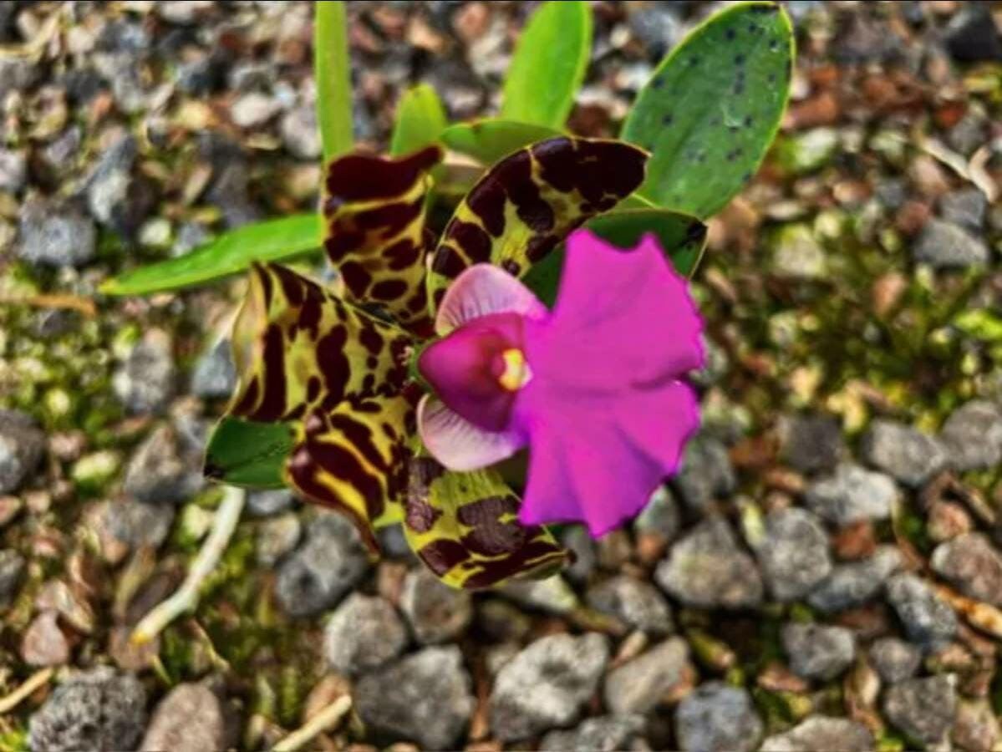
(1) Depth estimate for the rock at (546,685), please. Answer in centimetres.
Solution: 39.9
(2) Depth estimate for pixel (316,353), please. Answer in centimetres.
Solution: 33.5
(3) Depth estimate for the orchid flower at (474,358), please. Answer in centimetres.
Solution: 33.0
(4) Depth estimate for the green leaf at (225,256), please. Answer in centimetres.
Solution: 39.6
(5) Depth estimate for the spotted petal at (534,205), please. Answer in centimetres.
Solution: 34.4
(6) Depth estimate for pixel (670,555), please. Answer in centimetres.
Solution: 41.2
(7) Work out how far pixel (247,241) is from the camera's viewpoint. Answer in centimetres.
Solution: 39.9
